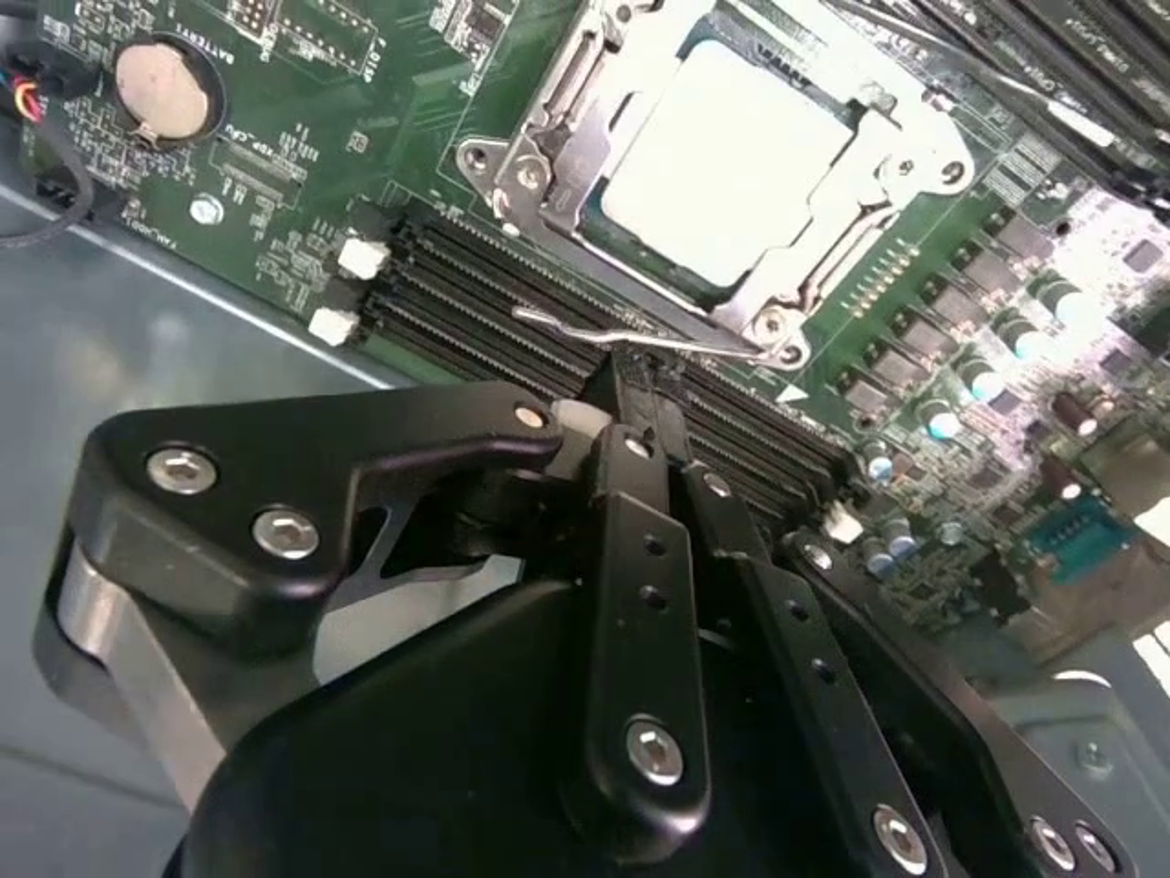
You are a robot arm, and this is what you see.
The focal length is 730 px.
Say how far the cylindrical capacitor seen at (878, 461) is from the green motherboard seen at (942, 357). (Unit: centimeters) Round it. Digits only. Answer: 3
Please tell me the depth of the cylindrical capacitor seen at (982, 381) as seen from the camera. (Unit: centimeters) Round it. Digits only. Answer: 18
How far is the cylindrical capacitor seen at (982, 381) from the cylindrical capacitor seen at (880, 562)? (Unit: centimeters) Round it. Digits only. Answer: 7
